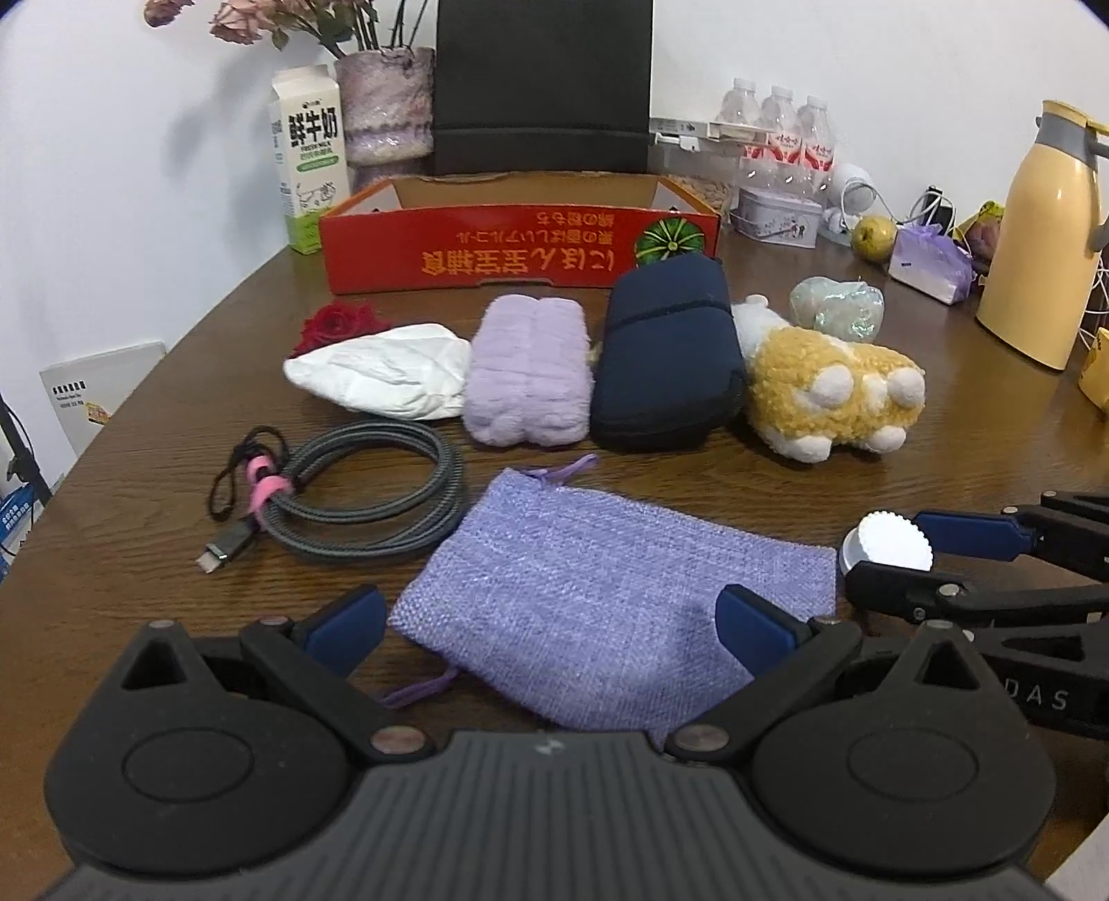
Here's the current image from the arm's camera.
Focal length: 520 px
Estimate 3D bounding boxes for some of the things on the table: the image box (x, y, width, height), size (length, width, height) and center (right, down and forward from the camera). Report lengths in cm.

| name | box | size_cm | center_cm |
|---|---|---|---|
| coiled gray cable | [256, 420, 210, 142] | [8.4, 8.2, 1.9] | [-7.7, 1.7, 20.1] |

